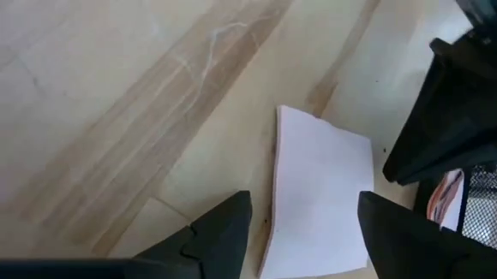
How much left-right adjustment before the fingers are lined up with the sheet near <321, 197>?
1.1 cm right
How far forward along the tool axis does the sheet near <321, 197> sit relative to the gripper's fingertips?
Roughly 1.8 cm
